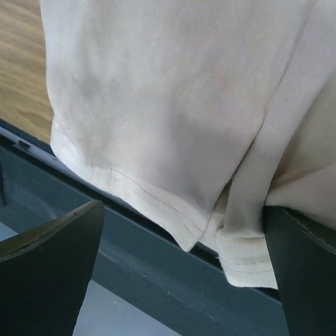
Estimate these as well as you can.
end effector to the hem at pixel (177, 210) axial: 6mm
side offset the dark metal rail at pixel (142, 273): left 39mm
